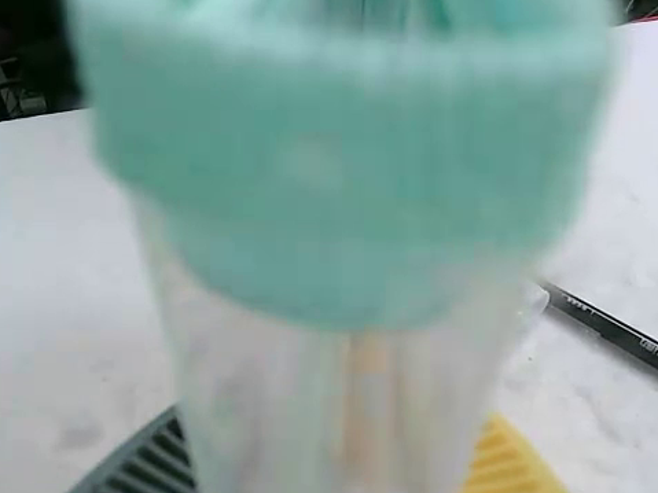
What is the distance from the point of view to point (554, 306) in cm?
29.3

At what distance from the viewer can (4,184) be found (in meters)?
0.378

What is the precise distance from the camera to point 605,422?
24.7cm

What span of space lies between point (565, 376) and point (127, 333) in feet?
0.639

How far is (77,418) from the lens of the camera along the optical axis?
25.2 cm

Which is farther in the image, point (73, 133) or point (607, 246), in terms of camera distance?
point (73, 133)

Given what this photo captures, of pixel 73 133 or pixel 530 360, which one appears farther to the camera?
pixel 73 133

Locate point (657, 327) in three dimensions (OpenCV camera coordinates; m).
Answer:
(0.145, 0.036, 0.283)

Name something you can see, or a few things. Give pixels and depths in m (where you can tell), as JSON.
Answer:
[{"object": "pouch", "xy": [326, 168]}, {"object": "pencil", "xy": [635, 341], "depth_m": 0.272}]

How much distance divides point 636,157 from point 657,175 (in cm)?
1.8

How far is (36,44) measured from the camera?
2.152 ft

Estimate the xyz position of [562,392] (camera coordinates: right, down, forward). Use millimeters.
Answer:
(95, 59, 257)

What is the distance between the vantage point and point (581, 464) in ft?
0.764

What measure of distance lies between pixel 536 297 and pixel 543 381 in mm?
47

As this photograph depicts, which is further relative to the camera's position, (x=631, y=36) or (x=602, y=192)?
(x=631, y=36)

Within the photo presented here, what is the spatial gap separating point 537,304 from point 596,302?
0.028 metres

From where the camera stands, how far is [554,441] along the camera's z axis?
24.0cm

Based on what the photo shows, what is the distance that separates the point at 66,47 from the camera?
645 mm
